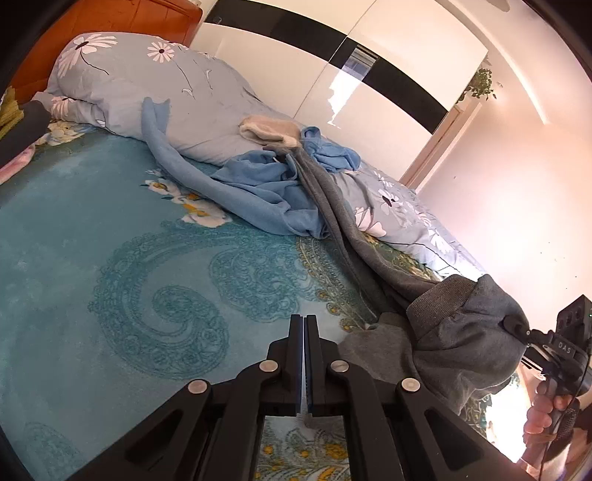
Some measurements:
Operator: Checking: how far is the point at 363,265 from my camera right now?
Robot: 13.7 inches
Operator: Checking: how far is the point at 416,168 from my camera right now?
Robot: 121.5 inches
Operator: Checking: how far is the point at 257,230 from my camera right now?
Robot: 13.8 inches
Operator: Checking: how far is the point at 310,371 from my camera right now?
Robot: 2.9 inches
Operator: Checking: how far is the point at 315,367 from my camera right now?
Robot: 2.9 inches
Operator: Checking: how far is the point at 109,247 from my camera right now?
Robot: 7.8 inches
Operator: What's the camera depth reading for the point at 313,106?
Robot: 59.5 inches
